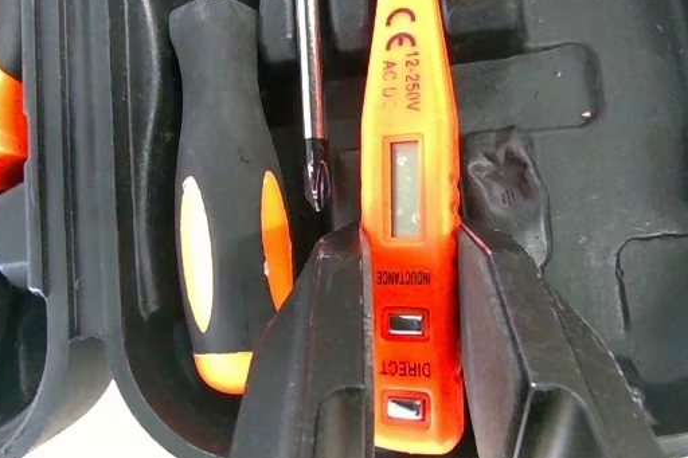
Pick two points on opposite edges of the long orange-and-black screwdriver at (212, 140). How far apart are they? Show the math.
True size ≈ 1.8 cm
Edge pixels: (180, 143), (271, 136)
Size in the image = √((271 − 180)² + (143 − 136)²) = 91 px
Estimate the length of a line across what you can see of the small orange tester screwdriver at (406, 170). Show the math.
True size ≈ 1.7 cm
Edge pixels: (362, 171), (459, 169)
Size in the image = √((459 − 362)² + (171 − 169)²) = 97 px
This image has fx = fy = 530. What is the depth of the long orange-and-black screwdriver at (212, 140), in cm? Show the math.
Distance = focal length × true size ÷ size in the image = 530 × 1.8 ÷ 91 = 10.5 cm
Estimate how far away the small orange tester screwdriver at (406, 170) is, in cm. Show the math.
Distance = focal length × true size ÷ size in the image = 530 × 1.7 ÷ 97 = 9.3 cm
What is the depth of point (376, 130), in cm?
9.7
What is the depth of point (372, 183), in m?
0.096
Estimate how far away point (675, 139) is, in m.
0.112
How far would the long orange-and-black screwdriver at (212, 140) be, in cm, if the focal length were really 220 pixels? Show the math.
Distance = focal length × true size ÷ size in the image = 220 × 1.8 ÷ 91 = 4.4 cm
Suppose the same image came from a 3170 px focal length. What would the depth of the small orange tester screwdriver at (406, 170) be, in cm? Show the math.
Distance = focal length × true size ÷ size in the image = 3170 × 1.7 ÷ 97 = 55.6 cm
